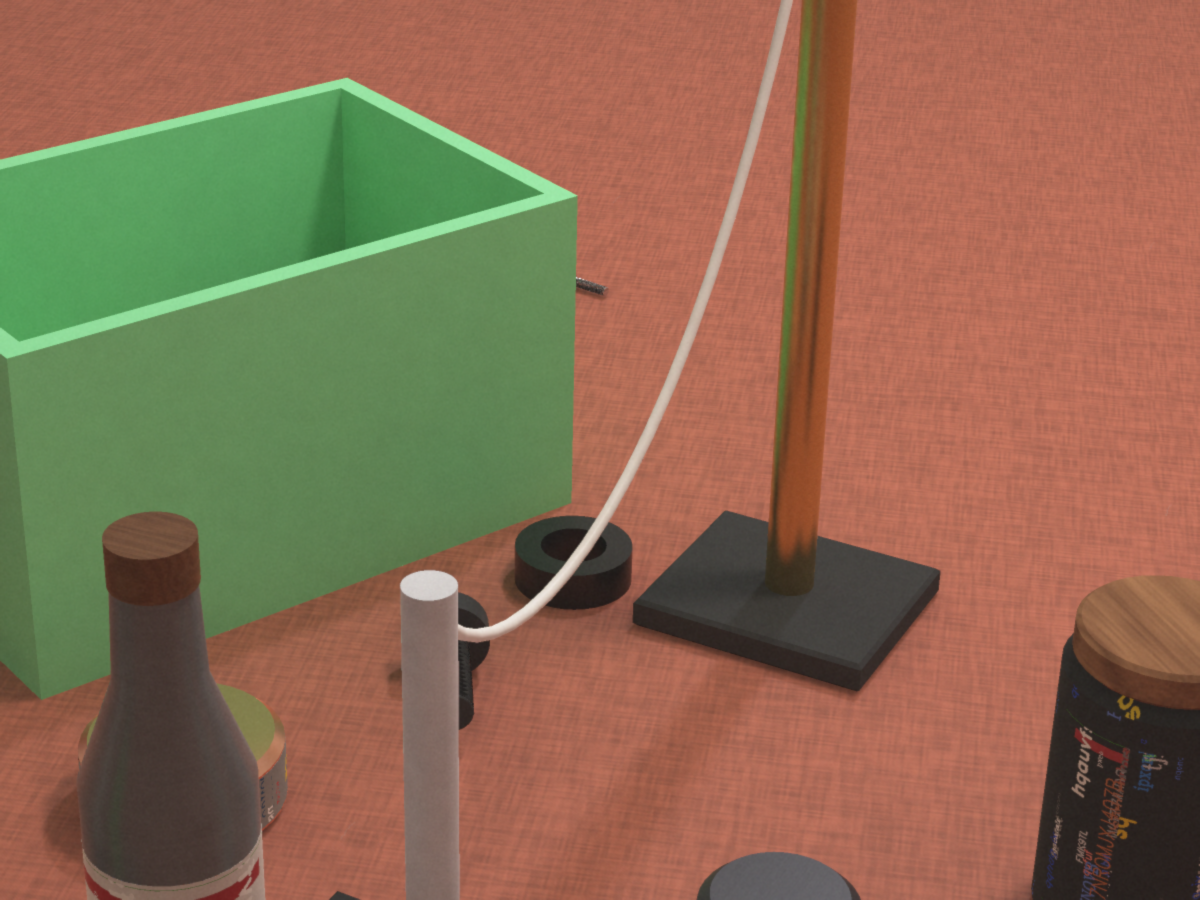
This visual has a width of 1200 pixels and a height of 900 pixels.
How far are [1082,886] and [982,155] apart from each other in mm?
849

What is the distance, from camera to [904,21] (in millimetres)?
1964

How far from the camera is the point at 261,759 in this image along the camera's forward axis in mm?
1017

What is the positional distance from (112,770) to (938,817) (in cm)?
39.0

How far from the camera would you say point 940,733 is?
110.5 centimetres

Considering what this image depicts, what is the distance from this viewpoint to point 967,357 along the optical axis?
1438mm

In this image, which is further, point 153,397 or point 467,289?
point 467,289

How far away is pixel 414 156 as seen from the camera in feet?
4.205

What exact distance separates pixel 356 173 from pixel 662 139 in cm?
43.8

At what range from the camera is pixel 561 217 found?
1.196m

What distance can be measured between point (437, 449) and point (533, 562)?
0.073 metres

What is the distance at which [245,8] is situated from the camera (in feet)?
6.414

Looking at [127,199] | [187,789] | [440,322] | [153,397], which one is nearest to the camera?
[187,789]

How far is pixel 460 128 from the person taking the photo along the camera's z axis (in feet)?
5.703

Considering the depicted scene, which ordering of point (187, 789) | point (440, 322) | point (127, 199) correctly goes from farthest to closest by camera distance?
1. point (127, 199)
2. point (440, 322)
3. point (187, 789)

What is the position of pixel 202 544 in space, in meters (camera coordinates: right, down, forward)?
(-0.181, 0.043, 1.135)

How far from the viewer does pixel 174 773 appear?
2.638 feet

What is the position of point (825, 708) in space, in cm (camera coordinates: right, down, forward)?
(10.1, 11.6, 112.0)

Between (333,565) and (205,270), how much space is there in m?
0.207

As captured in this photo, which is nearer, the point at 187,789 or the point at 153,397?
the point at 187,789

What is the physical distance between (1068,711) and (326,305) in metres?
0.390

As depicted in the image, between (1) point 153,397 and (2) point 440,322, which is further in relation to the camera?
(2) point 440,322

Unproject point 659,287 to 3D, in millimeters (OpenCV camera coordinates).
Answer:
(36, -99, 1513)
